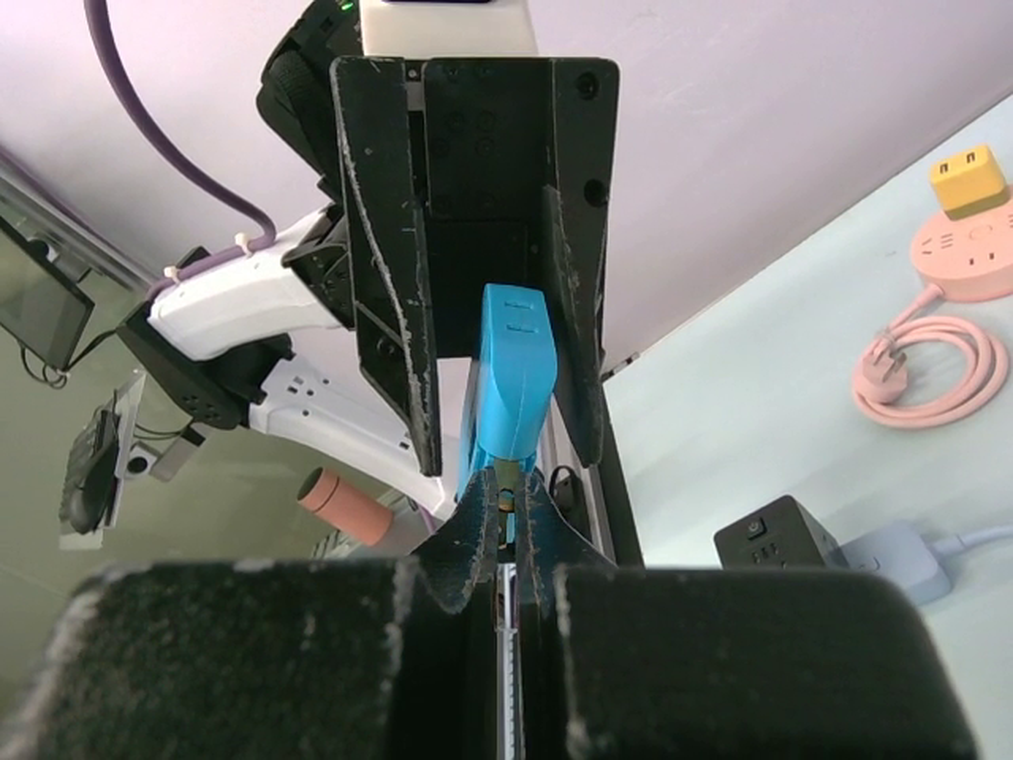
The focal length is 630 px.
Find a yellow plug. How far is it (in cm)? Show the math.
Position in the image: (969, 182)
Opposite edges: (957, 154), (980, 211)
Size in pixels = sqrt((980 - 957)**2 + (211 - 154)**2) = 61 px
Actual size ~ 4.9 cm
Depth = focal length * actual size / size in pixels = 630 * 4.9 / 61 = 50.6 cm
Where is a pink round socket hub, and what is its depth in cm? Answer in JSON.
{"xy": [966, 254], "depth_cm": 48.0}
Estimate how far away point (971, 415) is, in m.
0.43
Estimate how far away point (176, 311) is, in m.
0.43
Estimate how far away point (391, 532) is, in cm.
93.2
